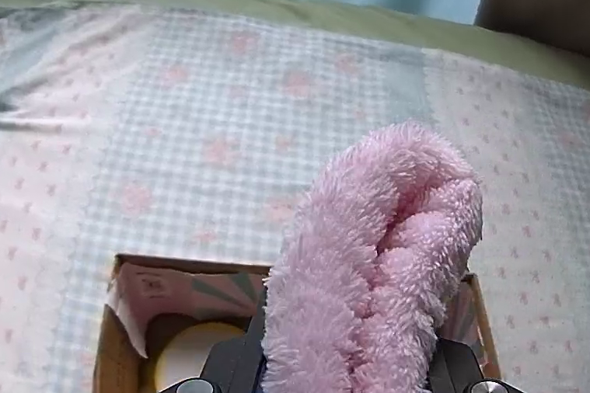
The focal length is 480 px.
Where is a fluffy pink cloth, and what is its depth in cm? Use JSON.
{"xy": [383, 234], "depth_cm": 9.3}
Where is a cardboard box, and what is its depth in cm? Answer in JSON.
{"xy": [185, 290], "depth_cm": 39.2}
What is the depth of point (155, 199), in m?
0.51
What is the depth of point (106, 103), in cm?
58.0
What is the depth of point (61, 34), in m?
0.64
